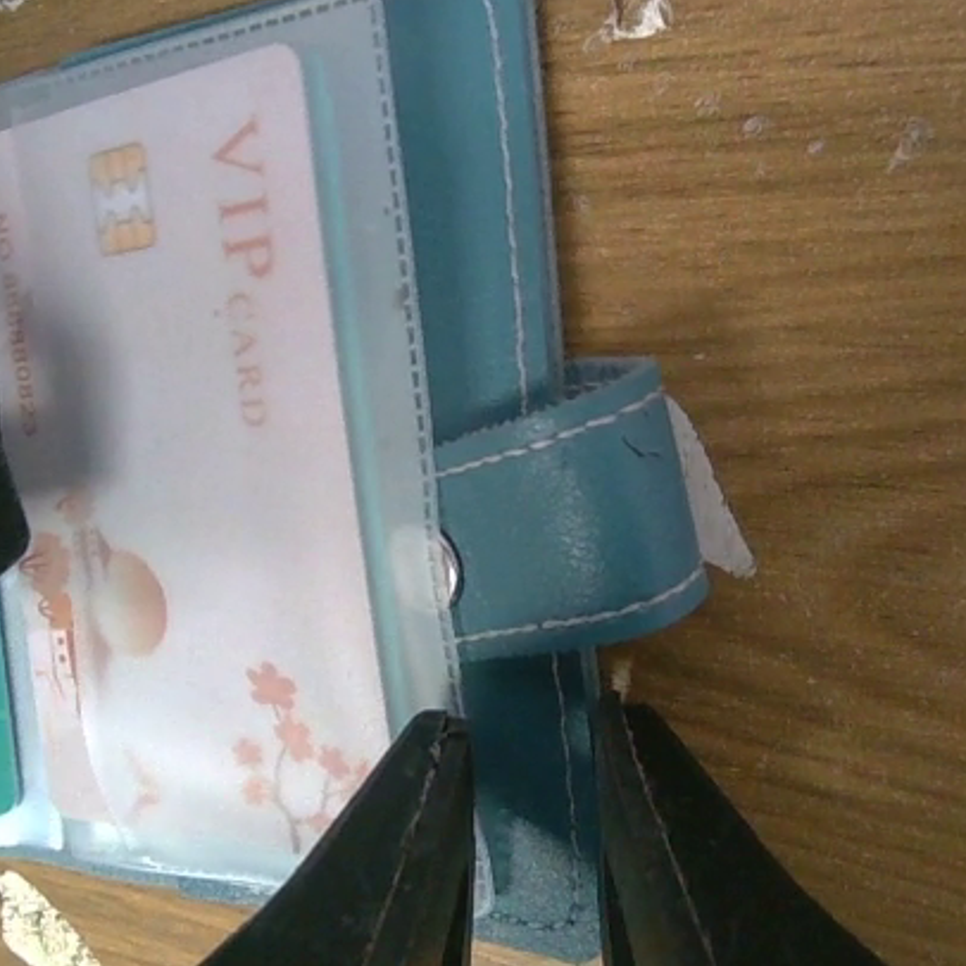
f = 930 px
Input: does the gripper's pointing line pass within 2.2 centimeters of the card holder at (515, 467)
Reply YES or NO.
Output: NO
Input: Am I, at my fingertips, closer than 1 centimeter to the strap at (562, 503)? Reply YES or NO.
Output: NO
